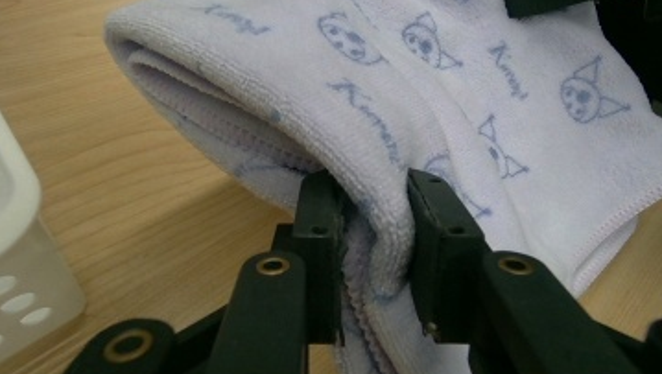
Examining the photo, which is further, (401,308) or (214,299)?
(214,299)

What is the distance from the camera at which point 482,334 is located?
73mm

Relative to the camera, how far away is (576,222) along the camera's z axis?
156mm

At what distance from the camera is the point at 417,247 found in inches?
3.43

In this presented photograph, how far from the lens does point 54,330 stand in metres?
0.158

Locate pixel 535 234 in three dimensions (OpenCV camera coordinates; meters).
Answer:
(0.074, 0.017, 0.145)

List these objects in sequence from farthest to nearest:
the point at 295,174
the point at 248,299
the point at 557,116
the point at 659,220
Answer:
the point at 659,220
the point at 557,116
the point at 295,174
the point at 248,299

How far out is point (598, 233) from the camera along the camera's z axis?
0.155 m

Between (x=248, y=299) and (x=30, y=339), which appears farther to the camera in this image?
(x=30, y=339)

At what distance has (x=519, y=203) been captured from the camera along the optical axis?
0.476 feet

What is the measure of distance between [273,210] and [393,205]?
13.2cm

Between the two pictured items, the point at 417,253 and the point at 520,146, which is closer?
the point at 417,253

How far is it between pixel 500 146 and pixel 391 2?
71 millimetres

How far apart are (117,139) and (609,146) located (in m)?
0.243

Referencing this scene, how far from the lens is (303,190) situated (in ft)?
0.306

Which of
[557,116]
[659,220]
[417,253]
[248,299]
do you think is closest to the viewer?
[248,299]

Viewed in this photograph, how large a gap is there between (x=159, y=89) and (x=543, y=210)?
0.462ft

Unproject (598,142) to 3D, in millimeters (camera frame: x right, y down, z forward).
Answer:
(116, -19, 172)

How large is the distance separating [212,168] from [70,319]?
9.6 centimetres

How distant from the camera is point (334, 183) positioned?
96 millimetres

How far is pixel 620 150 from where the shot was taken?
17.2 cm

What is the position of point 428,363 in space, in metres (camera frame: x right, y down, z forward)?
(0.021, 0.038, 0.087)

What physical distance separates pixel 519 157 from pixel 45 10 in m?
0.311
